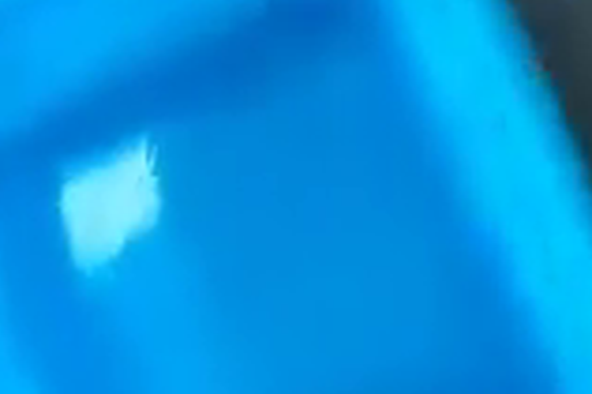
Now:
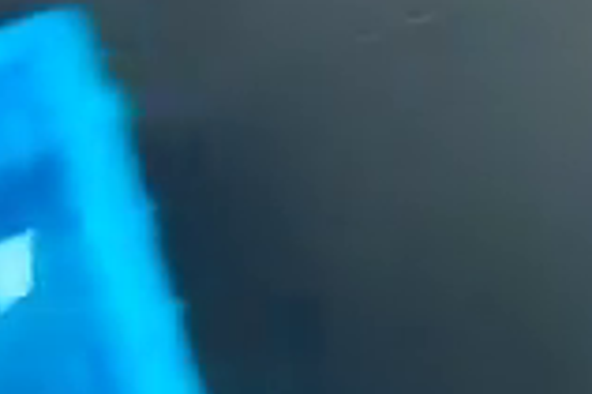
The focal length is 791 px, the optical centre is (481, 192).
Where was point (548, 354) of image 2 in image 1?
out of view
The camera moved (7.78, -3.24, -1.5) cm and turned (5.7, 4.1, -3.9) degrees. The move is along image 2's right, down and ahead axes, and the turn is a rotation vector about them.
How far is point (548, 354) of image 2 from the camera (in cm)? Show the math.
Same point in image 1: out of view, so can't triangulate
Depth by eye ≈ 25.7 cm
